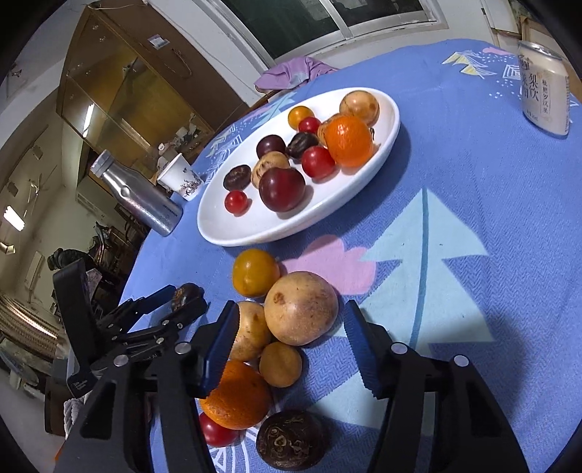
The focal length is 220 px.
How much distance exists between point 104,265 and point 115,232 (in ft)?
3.037

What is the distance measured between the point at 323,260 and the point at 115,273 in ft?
12.409

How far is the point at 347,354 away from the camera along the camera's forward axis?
11.9 cm

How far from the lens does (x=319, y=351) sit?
130mm

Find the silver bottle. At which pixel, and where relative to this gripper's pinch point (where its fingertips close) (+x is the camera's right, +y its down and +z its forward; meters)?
[142, 198], offset (-0.279, -0.128, 0.211)

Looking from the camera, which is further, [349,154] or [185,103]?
[185,103]

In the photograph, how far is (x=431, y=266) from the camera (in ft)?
0.384

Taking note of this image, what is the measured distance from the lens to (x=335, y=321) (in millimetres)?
136

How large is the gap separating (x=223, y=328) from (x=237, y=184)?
223 millimetres

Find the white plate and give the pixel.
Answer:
(254, 229)

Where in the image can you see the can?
(543,92)

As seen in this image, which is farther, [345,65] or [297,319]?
[345,65]

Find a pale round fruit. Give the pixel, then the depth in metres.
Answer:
[301, 307], 0.116 metres

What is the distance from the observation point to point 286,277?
13.5cm

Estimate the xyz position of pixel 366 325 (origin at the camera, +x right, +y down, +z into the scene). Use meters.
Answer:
(0.031, 0.032, 0.085)

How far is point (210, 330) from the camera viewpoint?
8.6 centimetres

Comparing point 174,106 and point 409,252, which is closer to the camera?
point 409,252

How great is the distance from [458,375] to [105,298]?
12.286 ft

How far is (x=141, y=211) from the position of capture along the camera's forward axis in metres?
0.351

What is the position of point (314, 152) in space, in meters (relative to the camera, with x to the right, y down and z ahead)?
(0.019, -0.082, 0.181)

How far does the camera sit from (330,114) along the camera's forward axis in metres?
0.265
